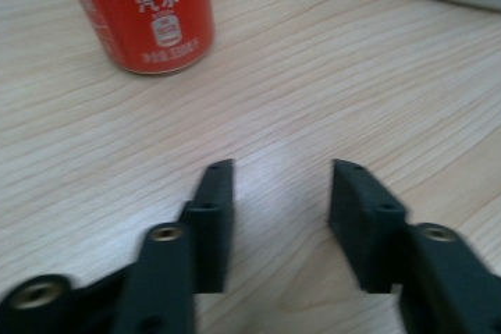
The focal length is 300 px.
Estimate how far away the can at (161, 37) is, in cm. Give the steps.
Physical span ≈ 5.1 cm
Edges: (99, 37), (213, 37)
Apparent span = 213 - 99 = 114 px
Distance from the camera = focal length · physical span / apparent span = 300 · 5.1 / 114 = 13.4 cm
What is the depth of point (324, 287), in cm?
10.1
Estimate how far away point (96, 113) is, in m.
0.14
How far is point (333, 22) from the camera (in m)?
0.17
